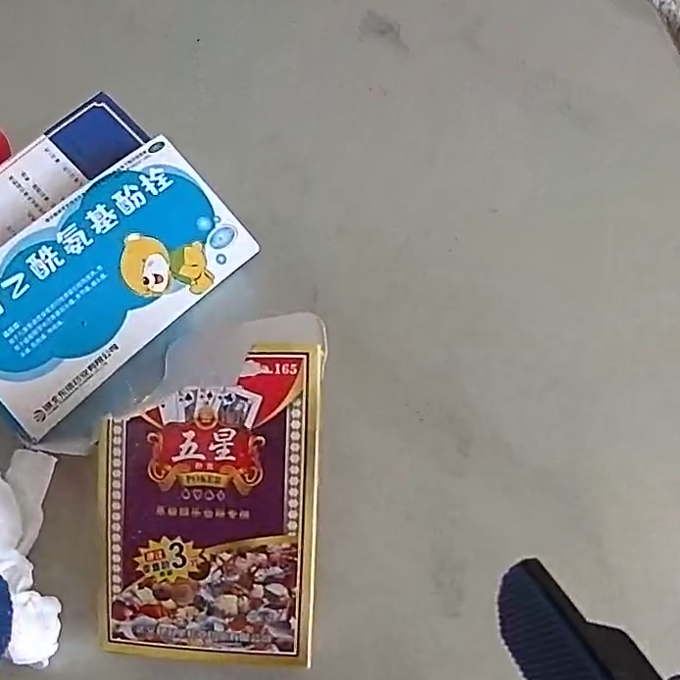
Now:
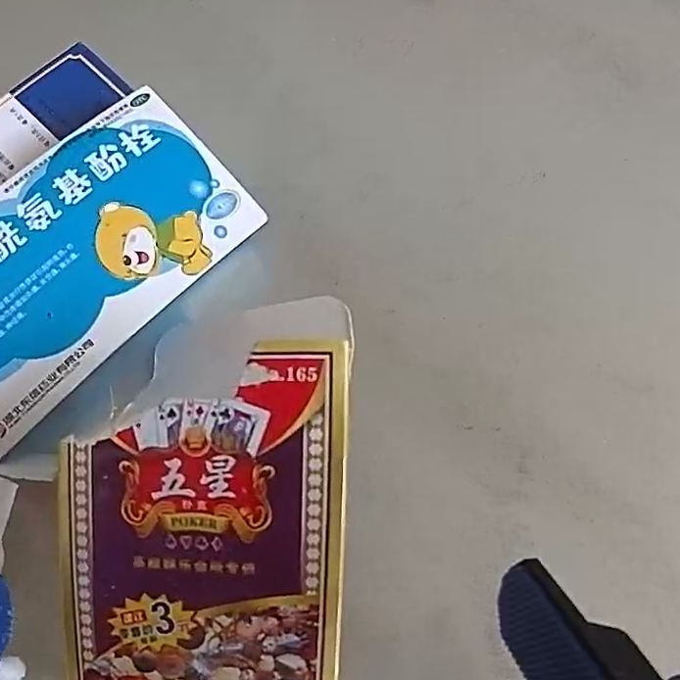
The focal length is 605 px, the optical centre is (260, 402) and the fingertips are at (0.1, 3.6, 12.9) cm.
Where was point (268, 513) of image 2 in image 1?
[260, 472]
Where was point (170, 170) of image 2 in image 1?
[181, 207]
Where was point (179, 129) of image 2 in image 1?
[188, 173]
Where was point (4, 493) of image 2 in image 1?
[45, 465]
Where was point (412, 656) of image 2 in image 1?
[376, 596]
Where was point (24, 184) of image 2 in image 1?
[62, 215]
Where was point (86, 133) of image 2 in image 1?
[113, 174]
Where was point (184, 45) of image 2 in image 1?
[180, 82]
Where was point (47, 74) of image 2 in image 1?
[75, 119]
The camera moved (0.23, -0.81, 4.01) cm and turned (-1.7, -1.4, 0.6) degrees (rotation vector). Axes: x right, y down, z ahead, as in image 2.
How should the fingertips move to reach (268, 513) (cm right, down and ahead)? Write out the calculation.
Match in image 1: (260, 472)
Lens distortion: small
Corrected for the turn = (260, 472) rotated by (1.7, 1.4, -0.6) degrees = (275, 454)
Disparity in y = 454 - 513 = -59 px
Pixels from centre = 454 - 402 = 52 px
Depth = (focal length * move down - pixels from centre * move ahead) / disparity = (605 * (-0.81) - 52 * 4.01) / (-59) = (-490.05 - 208.52) / (-59) = -698.57 / (-59) = 11.8 cm
Right of the camera = (x - centre x) * depth / focal length = (268 - 260) * 11.8 / 605 = 0.2 cm
Down from the camera = (y - centre y) * depth / focal length = (513 - 402) * 11.8 / 605 = 2.2 cm
Offset = (right, down, depth) - fingertips = (0.2, 2.2, 11.8) - (0.1, 3.6, 12.9) = (0.1, -1.4, -1.1) cm
Is that point where the fingertips would close? maybe
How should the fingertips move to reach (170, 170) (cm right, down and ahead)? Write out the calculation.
Match in image 1: (181, 207)
Lens distortion: noticeable, but triangulation still works here
Corrected for the turn = (181, 207) rotated by (1.7, 1.4, -0.6) degrees = (193, 188)
Disparity in x = 193 - 170 = 23 px
Pixels from centre = 193 - 260 = -67 px
Depth = (focal length * move right - pixels from centre * move ahead) / disparity = (605 * 0.23 - (-67) * 4.01) / 23 = (139.15 - (-268.67)) / 23 = 407.82 / 23 = 17.7 cm
Right of the camera ~ -2.8 cm
Down from the camera ~ -7.2 cm
Offset = (right, down, depth) - fingertips = (-2.8, -7.2, 17.7) - (0.1, 3.6, 12.9) = (-2.9, -10.8, 4.8) cm
Is that point where the fingertips would close? no
